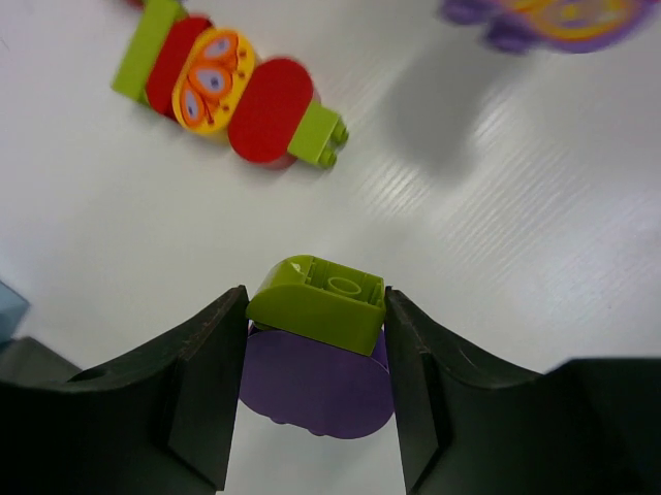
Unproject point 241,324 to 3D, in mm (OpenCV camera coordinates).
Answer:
(-31, 25, 134)

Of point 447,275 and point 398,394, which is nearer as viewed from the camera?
point 398,394

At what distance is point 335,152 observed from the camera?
0.25 m

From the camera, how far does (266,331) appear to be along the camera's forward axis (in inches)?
5.52

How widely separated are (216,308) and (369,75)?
0.621 feet

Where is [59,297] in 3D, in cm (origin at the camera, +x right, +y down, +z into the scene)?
(-19.8, 3.6, 28.9)

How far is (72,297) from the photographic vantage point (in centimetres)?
28.7

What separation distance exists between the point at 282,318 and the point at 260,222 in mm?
137

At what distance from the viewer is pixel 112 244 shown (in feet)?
0.92

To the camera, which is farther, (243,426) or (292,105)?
(243,426)

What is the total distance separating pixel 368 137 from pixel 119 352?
8.95 inches

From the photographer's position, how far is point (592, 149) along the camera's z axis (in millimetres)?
236

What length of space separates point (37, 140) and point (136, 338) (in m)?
0.16

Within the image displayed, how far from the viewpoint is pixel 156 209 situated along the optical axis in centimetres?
27.5

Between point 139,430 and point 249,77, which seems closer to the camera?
point 139,430

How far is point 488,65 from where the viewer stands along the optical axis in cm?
24.2

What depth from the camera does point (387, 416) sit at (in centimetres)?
14.5
